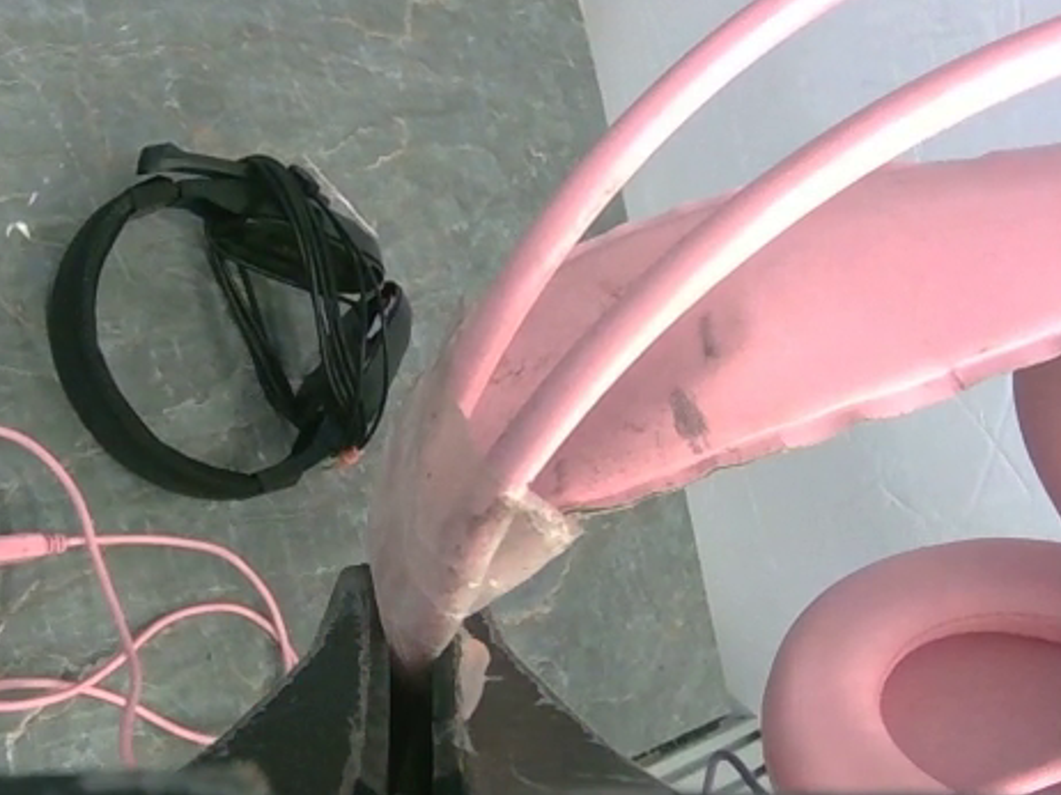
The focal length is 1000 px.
Suppose the black headphones at (281, 235) was accidentally set down in the earcup at (963, 660)'s spot. To return it, should it go right or left in this view?
left

A list sorted from nearest to farthest from the camera puts the black headphones at (281, 235) before the earcup at (963, 660). Is that order wrong or correct?
wrong

If the gripper were directly over the earcup at (963, 660) but should be over the black headphones at (281, 235), which way should it shift to correct the error, left or right?
left

If your eyes travel up the frame, which of the black headphones at (281, 235) or the earcup at (963, 660) is the final one they meet?
the black headphones

